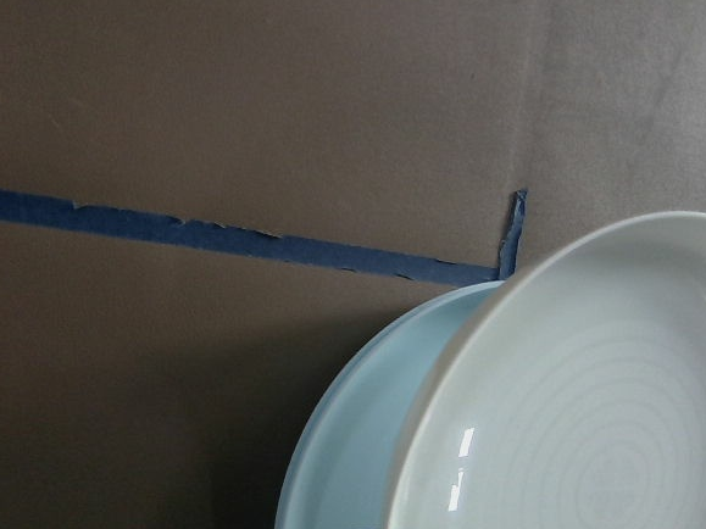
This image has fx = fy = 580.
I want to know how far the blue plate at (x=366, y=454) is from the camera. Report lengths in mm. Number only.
212

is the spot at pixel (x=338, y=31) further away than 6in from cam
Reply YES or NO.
YES

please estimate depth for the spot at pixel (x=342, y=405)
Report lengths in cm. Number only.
20.7

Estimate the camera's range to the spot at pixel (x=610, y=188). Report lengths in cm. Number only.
26.7

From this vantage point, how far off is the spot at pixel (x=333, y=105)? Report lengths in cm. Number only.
21.8

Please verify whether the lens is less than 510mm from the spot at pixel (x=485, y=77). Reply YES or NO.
YES

